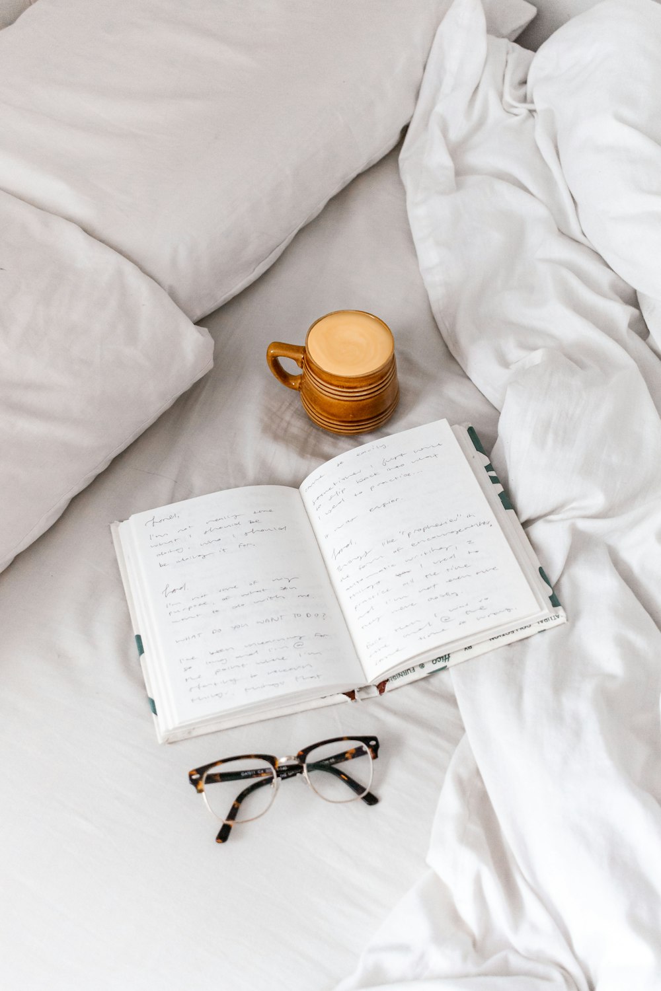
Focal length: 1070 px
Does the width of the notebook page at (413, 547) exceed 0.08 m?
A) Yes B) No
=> A) Yes
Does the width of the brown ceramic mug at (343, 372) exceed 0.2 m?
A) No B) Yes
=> A) No
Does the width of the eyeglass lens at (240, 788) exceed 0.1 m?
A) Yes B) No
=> B) No
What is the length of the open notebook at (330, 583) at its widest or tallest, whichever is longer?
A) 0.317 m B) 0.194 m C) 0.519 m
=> A) 0.317 m
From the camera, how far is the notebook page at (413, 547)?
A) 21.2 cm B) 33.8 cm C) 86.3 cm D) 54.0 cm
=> C) 86.3 cm
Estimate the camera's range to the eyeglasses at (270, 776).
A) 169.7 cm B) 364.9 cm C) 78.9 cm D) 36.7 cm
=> C) 78.9 cm
